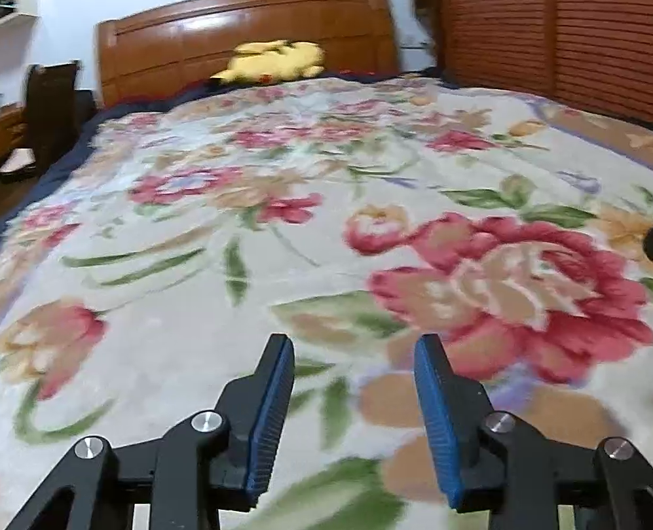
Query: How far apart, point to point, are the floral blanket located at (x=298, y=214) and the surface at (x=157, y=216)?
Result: It's about 21.5cm.
